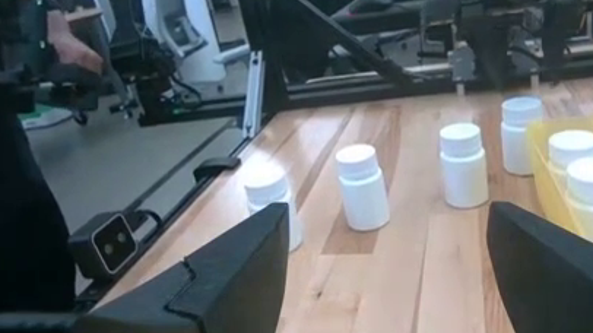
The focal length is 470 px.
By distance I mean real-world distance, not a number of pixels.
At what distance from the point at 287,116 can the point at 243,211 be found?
0.301 m

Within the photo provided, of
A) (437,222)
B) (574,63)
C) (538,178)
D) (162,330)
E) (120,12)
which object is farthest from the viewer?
(120,12)

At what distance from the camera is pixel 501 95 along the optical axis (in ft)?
2.144

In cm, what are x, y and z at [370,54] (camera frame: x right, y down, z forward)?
(11.7, -17.6, 73.2)

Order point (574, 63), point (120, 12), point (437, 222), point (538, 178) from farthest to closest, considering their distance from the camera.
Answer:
point (120, 12), point (574, 63), point (437, 222), point (538, 178)

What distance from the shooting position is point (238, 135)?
31.79 inches

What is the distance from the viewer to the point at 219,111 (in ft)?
2.885

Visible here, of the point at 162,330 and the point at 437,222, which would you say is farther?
the point at 437,222

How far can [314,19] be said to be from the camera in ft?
2.400

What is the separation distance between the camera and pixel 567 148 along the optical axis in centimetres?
33.3

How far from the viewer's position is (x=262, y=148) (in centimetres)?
68.2

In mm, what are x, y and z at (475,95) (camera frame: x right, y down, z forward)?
(266, -105, 678)

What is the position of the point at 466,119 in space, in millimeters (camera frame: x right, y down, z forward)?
(225, -63, 606)

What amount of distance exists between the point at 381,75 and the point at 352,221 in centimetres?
38.3

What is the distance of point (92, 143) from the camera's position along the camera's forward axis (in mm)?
3481

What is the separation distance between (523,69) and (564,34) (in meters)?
0.274

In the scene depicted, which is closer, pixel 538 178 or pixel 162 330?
pixel 162 330

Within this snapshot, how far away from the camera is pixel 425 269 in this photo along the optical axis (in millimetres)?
362

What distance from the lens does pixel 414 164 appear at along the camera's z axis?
0.523 metres

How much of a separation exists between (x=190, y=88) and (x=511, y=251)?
89.3 cm

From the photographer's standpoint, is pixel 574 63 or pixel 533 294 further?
pixel 574 63

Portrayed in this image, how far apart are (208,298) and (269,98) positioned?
2.499 feet

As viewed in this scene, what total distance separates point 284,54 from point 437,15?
0.397 meters
